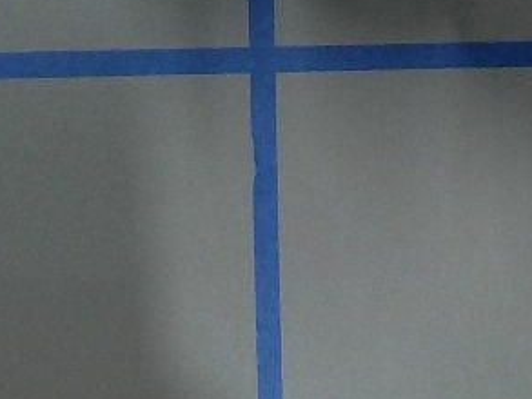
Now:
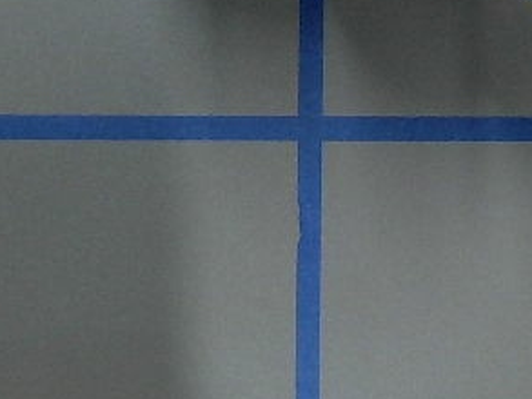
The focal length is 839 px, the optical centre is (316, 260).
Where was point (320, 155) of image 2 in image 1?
[274, 87]
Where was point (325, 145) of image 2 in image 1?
[279, 77]
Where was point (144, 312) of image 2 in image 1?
[96, 257]
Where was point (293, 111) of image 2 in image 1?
[244, 42]
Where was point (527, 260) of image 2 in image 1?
[491, 191]
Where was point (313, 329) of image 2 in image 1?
[272, 269]
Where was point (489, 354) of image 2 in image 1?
[454, 290]
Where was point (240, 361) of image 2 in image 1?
[198, 305]
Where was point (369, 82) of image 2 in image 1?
[322, 9]
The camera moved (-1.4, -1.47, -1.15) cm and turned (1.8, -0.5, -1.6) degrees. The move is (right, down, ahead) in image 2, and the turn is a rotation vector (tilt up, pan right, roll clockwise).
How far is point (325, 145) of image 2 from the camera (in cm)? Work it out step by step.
Match in image 1: (279, 77)
Lens distortion: small
With the camera's turn undone = (279, 77) rotated by (-1.8, 0.5, 1.6) degrees = (291, 104)
Parallax in y = 104 - 145 = -41 px
Pixels from centre = 104 - 260 = -156 px
Depth = (focal length * move down - pixels from centre * move ahead) / parallax = (839 * (-1.47) - (-156) * (-1.15)) / (-41) = (-1233.33 - 179.4) / (-41) = -1412.73 / (-41) = 34.5 cm
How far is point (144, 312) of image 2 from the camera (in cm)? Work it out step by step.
Match in image 1: (96, 257)
Lens distortion: small
With the camera's turn undone = (96, 257) rotated by (-1.8, 0.5, 1.6) degrees = (104, 277)
Parallax in x = 104 - 144 = -40 px
Pixels from centre = 104 - 316 = -212 px
Depth = (focal length * move right - pixels from centre * move ahead) / parallax = (839 * (-1.4) - (-212) * (-1.15)) / (-40) = (-1174.6 - 243.8) / (-40) = -1418.4 / (-40) = 35.5 cm
